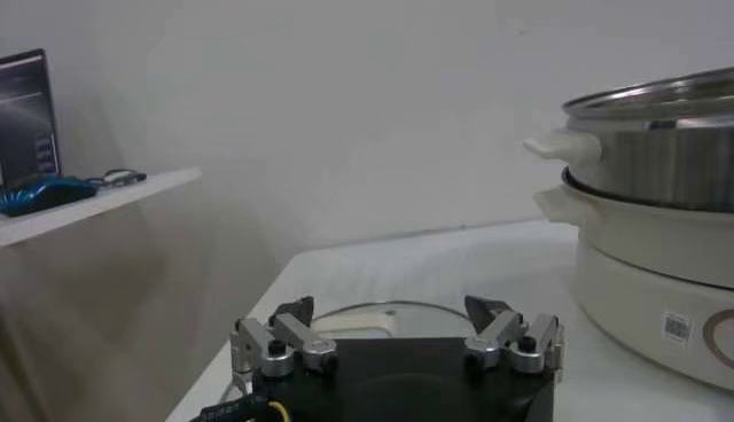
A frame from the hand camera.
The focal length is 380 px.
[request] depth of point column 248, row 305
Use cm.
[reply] 82.6 centimeters
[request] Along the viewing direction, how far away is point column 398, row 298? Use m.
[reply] 0.513 meters
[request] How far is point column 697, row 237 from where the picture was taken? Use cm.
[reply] 25.2 centimeters
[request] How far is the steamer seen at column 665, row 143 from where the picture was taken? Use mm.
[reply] 252 millimeters
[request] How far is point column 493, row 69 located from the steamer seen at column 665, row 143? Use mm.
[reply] 430 millimeters
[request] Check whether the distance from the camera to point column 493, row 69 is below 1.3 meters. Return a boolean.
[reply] true
